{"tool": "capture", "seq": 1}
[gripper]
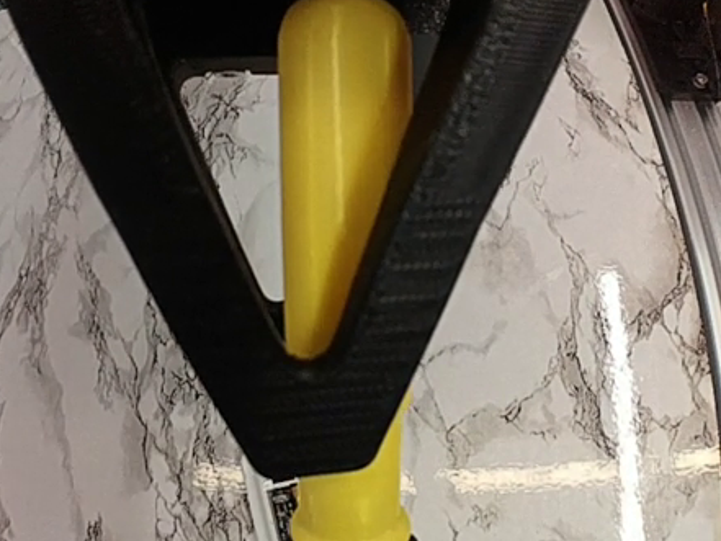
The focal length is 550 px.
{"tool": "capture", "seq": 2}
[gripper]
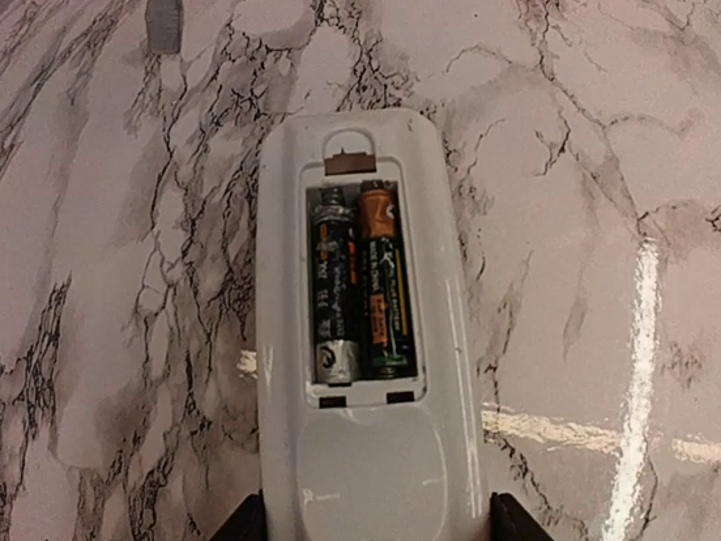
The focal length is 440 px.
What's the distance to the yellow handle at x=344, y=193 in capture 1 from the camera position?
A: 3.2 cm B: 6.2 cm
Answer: B: 6.2 cm
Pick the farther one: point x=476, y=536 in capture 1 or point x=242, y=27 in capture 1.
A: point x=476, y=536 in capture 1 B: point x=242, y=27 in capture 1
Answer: A: point x=476, y=536 in capture 1
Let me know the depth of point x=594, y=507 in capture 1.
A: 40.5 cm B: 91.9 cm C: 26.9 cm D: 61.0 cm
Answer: C: 26.9 cm
